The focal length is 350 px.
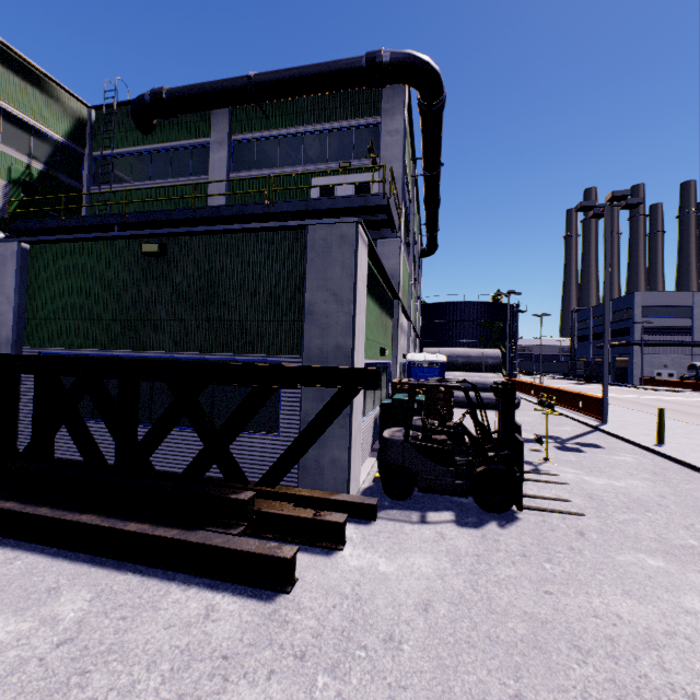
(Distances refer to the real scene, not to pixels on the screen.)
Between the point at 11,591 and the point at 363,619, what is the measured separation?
379 cm

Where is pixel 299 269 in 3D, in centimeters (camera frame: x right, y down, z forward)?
(-97, -154, 671)

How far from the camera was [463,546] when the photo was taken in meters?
5.00

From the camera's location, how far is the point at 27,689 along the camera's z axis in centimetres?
269

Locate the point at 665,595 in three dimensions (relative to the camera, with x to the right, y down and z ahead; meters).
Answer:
(3.66, 2.85, 4.06)

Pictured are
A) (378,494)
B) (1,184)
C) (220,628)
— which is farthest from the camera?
(1,184)

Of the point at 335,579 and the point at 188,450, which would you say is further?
the point at 188,450

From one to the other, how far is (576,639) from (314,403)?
4.48 metres

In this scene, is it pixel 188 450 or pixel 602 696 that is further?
pixel 188 450

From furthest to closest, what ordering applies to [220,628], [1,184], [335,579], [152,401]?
[1,184] > [152,401] > [335,579] > [220,628]

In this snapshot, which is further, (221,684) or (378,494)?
(378,494)

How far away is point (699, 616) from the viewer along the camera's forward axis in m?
3.74

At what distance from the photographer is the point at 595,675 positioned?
9.77 ft

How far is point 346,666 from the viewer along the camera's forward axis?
9.78ft

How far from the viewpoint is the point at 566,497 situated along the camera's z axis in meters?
7.02

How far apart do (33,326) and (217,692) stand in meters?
8.99

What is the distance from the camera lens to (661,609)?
3818 millimetres

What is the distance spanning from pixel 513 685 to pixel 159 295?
317 inches

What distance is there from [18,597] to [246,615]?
244 cm

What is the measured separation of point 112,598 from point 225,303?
4.89 meters

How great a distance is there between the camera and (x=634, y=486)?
25.6 ft

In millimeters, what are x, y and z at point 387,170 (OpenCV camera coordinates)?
(1544, -7362, 14320)

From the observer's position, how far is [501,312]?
180 ft
